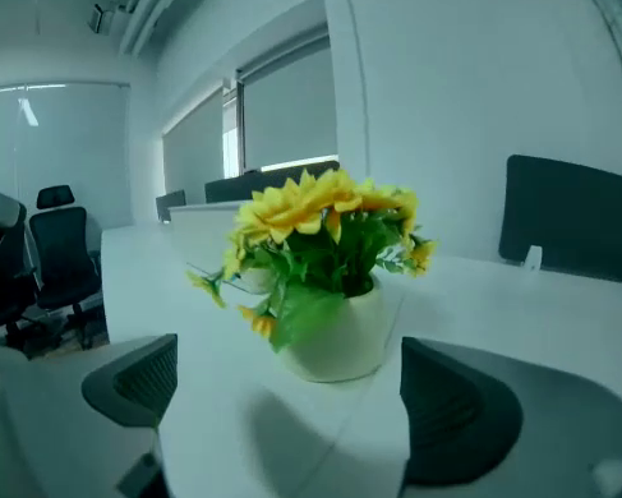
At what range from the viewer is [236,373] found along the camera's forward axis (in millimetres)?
149

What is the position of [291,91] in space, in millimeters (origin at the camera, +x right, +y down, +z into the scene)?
(-80, -808, 818)

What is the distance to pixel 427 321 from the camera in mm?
221

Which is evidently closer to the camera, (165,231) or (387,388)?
(387,388)

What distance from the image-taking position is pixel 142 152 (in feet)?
4.88

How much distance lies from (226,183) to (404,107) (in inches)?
30.32

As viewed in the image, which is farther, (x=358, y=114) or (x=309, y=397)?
(x=358, y=114)

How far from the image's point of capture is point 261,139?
0.99m

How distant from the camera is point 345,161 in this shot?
0.59 m

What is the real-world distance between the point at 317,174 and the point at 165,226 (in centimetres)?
125.4

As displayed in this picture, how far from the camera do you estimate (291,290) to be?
0.12 metres

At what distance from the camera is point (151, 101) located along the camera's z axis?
1.39 m

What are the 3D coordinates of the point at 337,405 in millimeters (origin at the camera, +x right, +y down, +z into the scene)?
(23, 120, 125)

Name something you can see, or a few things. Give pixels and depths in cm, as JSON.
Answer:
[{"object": "small white pot", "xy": [332, 337], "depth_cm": 13.5}]

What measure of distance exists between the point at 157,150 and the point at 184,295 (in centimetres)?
231.8

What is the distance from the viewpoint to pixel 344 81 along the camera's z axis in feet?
1.70

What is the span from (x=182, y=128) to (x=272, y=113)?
1.09 metres

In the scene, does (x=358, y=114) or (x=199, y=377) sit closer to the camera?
(x=199, y=377)
